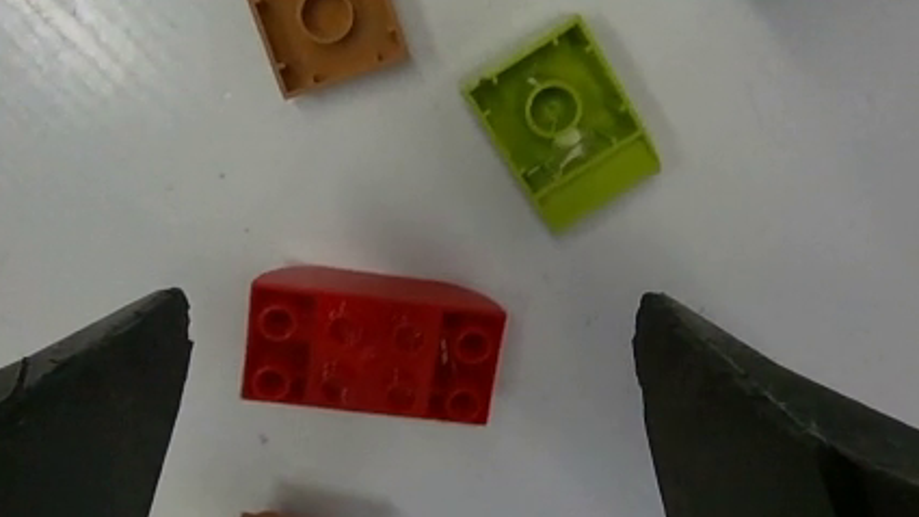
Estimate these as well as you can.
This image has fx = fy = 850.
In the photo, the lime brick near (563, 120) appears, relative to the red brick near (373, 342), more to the right.
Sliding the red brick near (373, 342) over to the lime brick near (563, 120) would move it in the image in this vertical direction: up.
